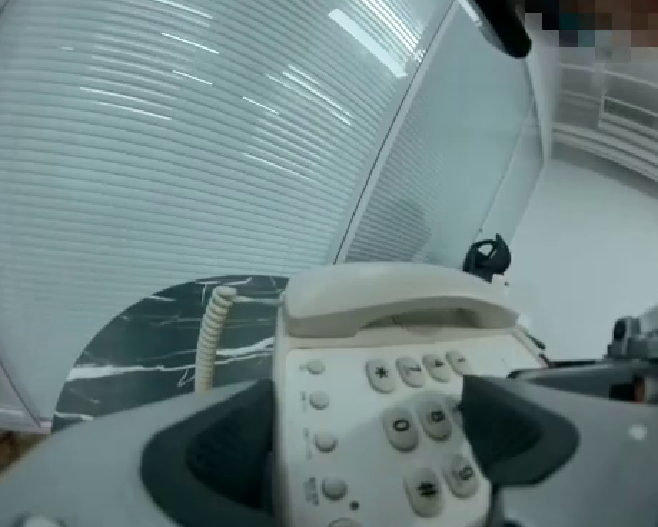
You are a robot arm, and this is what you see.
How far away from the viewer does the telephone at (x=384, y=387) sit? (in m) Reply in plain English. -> 0.085 m.
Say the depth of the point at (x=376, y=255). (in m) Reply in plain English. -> 0.824 m.
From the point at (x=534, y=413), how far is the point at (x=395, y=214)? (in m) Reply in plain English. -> Somewhere around 0.797 m.
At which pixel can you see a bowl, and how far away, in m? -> I can't find the bowl in this picture.
